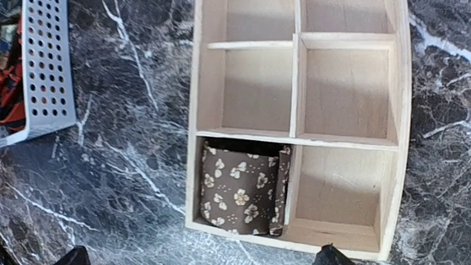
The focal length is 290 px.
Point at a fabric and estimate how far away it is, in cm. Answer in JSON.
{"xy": [239, 179], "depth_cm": 19.4}
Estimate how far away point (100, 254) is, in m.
0.35
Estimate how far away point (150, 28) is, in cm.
30.6
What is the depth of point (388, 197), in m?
0.17
